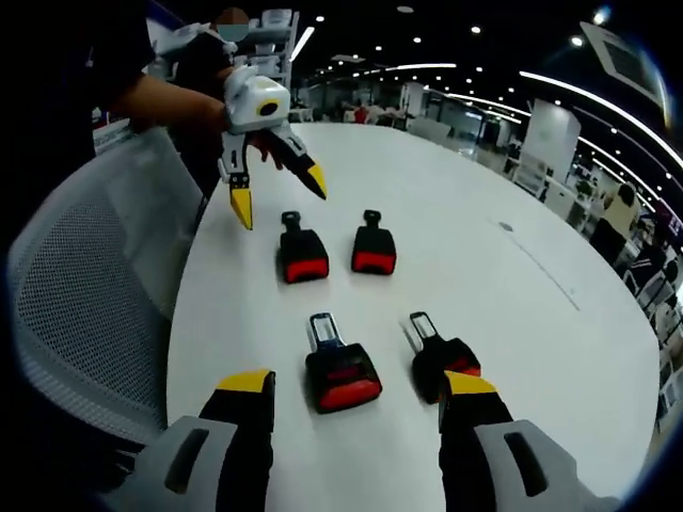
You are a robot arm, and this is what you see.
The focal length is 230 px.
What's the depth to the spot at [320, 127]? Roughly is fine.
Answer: I'd estimate 123 cm.
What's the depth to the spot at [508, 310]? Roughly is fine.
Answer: I'd estimate 24 cm.
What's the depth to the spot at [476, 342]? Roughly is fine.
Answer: I'd estimate 21 cm.
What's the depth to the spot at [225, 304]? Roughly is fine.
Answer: I'd estimate 21 cm.
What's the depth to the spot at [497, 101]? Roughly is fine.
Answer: I'd estimate 374 cm.
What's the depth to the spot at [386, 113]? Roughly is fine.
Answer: I'd estimate 453 cm.
